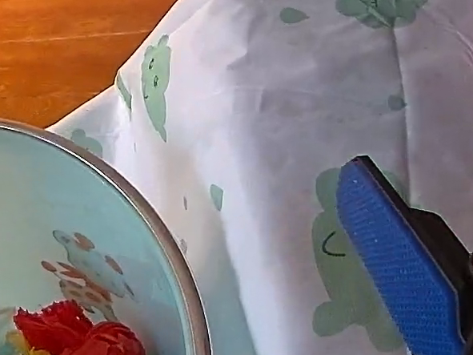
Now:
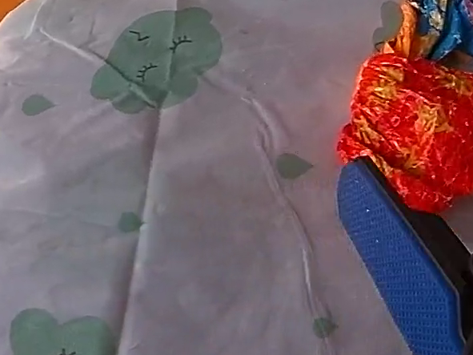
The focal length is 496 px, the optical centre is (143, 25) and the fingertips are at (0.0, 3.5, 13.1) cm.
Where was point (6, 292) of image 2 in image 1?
[303, 156]
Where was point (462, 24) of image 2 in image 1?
out of view
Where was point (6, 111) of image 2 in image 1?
[265, 19]
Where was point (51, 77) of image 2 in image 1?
out of view
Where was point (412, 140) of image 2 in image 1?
out of view
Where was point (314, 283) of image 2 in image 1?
out of view
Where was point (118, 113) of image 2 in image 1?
[363, 26]
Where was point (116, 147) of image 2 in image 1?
[368, 50]
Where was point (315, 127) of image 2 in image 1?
out of view
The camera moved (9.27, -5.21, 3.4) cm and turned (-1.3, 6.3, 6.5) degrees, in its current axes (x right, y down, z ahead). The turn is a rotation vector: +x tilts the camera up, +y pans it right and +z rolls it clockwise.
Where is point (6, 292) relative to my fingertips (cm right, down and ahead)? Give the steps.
Match in image 1: (303, 156)
Lens distortion: too large to triangulate
Estimated depth ≈ 14.7 cm
Right of the camera ≈ -4.7 cm
Down from the camera ≈ 9.1 cm
From the fingertips = (right, down, depth) - fingertips = (-4.7, 9.1, 14.7) - (0.0, 3.5, 13.1) = (-4.7, 5.6, 1.6) cm
Between the fingers? no
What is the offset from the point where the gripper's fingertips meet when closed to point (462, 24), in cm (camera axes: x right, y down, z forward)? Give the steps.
Match in image 1: out of view, so can't triangulate
Estimated depth ≈ 20.3 cm
Right of the camera ≈ 15.4 cm
Down from the camera ≈ -0.1 cm
From the fingertips = (right, down, depth) - fingertips = (15.4, -0.1, 20.3) - (0.0, 3.5, 13.1) = (15.4, -3.6, 7.2) cm
Between the fingers? no
